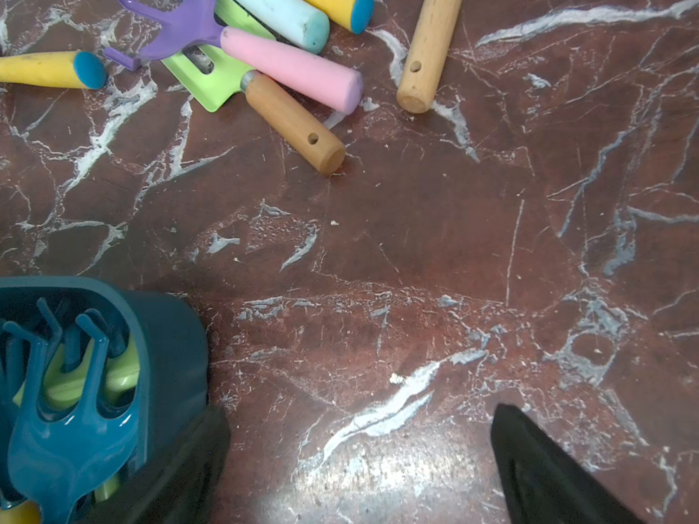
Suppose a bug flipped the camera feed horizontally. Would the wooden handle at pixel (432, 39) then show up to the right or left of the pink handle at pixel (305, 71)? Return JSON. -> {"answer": "left"}
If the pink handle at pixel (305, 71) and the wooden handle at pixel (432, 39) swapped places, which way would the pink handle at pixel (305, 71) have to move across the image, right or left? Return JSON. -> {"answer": "right"}
